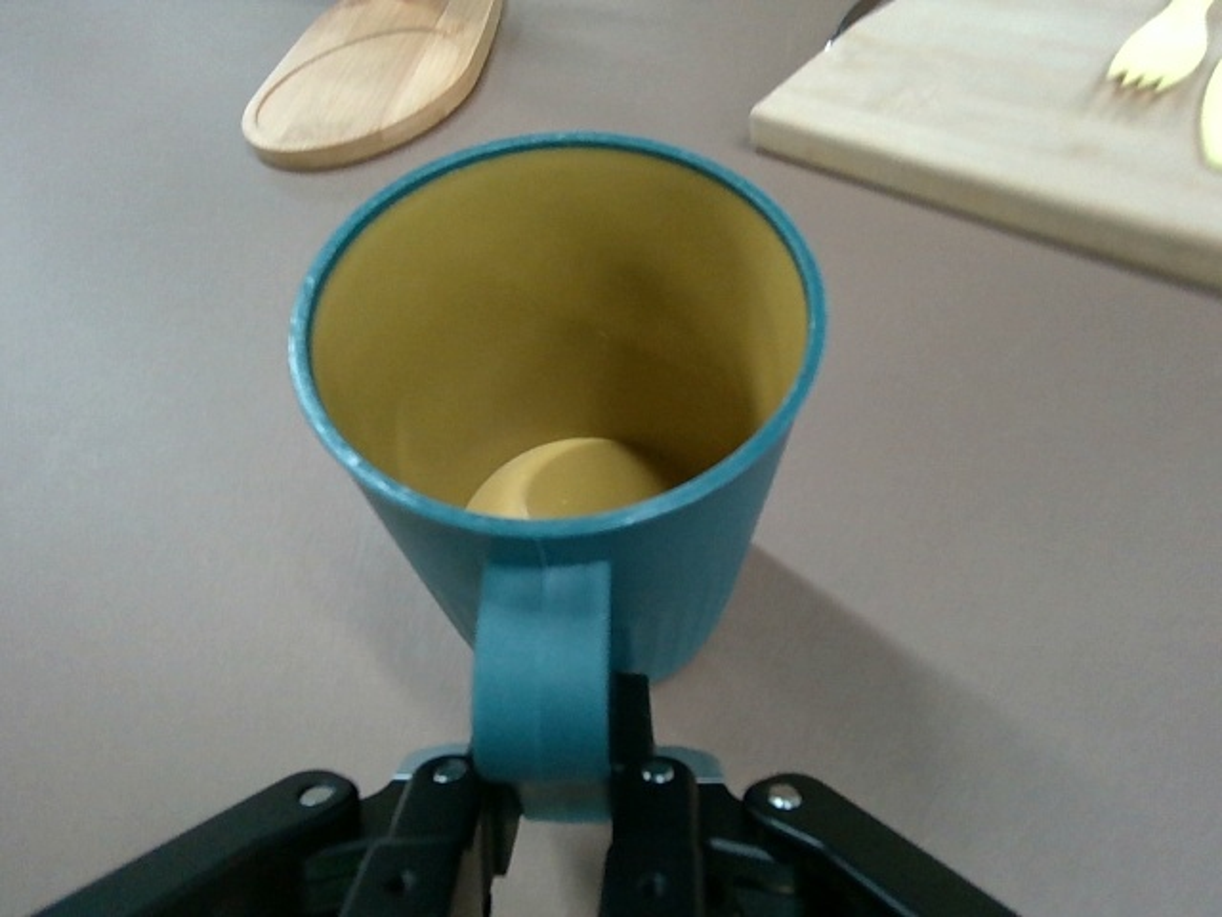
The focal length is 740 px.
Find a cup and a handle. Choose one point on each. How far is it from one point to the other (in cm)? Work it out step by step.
Cup: at (573, 383), depth ≈ 17.7 cm
Handle: at (545, 677), depth ≈ 9.4 cm
Difference in the image plane ≈ 4.7 cm
Depth difference = 17.7 − 9.4 = 8.3 cm
Total distance = √(difference in the image plane² + depth difference²) = √(4.7² + 8.3²) = 9.5 cm
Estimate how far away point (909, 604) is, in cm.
18.7
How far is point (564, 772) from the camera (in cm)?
9.7
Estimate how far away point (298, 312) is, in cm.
11.3
